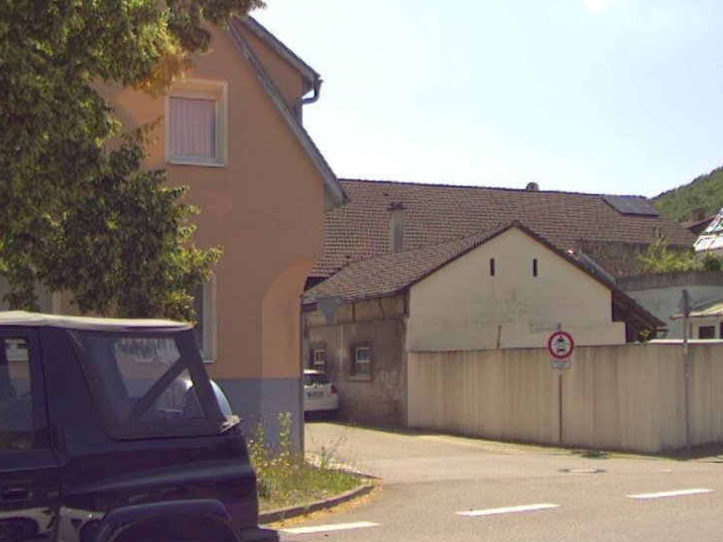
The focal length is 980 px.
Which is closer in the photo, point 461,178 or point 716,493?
point 716,493

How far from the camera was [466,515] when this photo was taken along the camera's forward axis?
31.7 feet

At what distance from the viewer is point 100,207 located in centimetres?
1036

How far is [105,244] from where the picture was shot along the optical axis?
9.67 meters

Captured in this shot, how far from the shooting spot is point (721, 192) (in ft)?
137

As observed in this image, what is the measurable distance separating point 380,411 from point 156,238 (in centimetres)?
1867

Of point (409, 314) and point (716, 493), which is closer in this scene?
point (716, 493)

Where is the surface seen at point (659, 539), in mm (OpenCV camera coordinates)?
(2470, 2181, 8510)

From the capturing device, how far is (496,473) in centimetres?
1407

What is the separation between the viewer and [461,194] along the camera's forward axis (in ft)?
154

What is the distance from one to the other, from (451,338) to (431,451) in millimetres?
9498

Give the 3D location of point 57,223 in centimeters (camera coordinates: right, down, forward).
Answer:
(-323, -49, 1007)

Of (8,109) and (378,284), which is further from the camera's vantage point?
(378,284)

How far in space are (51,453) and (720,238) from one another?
45.2 metres

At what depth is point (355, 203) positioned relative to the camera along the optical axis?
43.3 meters

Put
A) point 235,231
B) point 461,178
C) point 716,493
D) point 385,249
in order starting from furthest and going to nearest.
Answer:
1. point 461,178
2. point 385,249
3. point 235,231
4. point 716,493

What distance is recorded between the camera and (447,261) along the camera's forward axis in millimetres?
28141

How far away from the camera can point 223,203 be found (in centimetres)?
1698

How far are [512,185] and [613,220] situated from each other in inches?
195

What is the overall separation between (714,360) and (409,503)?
1190cm

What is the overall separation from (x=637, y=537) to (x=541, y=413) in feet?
44.8

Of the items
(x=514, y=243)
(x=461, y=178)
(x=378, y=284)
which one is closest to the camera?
(x=378, y=284)

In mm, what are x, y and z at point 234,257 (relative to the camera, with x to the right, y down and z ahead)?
(-2242, -238, 16998)
